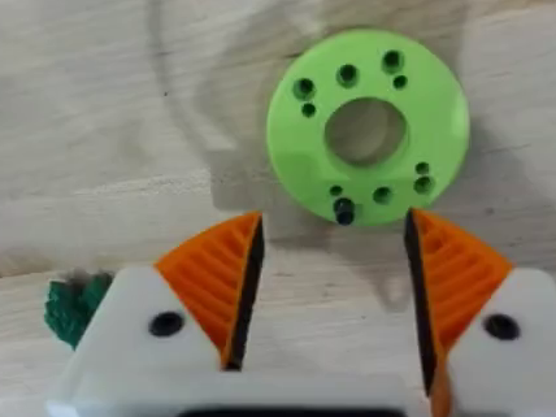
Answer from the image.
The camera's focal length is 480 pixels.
The estimated depth of the screw located at (x=344, y=212) from the camera is 8.5 inches.
Of the two, the surface at (x=383, y=27) and the surface at (x=330, y=247), the one nearest the camera is the surface at (x=383, y=27).
The lime-green disc located at (x=368, y=121) is at a depth of 8.6 inches.
The actual distance between the lime-green disc located at (x=368, y=121) and the surface at (x=359, y=365) is close to 6.1 inches.
The distance separating the surface at (x=383, y=27) and the screw located at (x=344, y=212) is roughly 3.3 inches.
